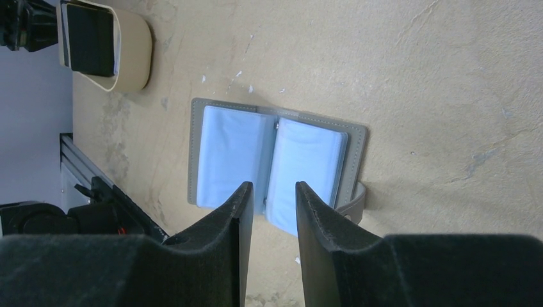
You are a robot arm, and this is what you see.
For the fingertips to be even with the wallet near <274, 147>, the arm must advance 3.0 inches.
